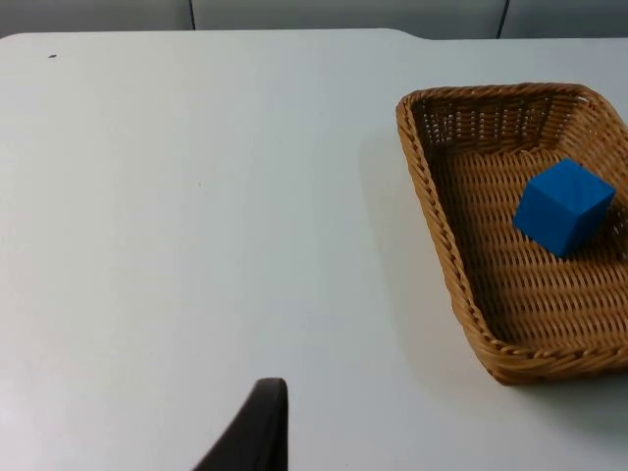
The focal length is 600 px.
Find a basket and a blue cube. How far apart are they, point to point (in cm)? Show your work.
Basket: pixel (542, 316), depth ≈ 46.2 cm
Blue cube: pixel (565, 200), depth ≈ 47.0 cm
Gap in the image plane ≈ 9.1 cm
Depth gap = 47.0 − 46.2 = 0.8 cm
Total distance = √(gap in the image plane² + depth gap²) = √(9.1² + 0.8²) = 9.1 cm
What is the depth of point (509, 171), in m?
0.571
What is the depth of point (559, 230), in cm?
48.1
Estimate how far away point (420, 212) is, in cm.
54.9
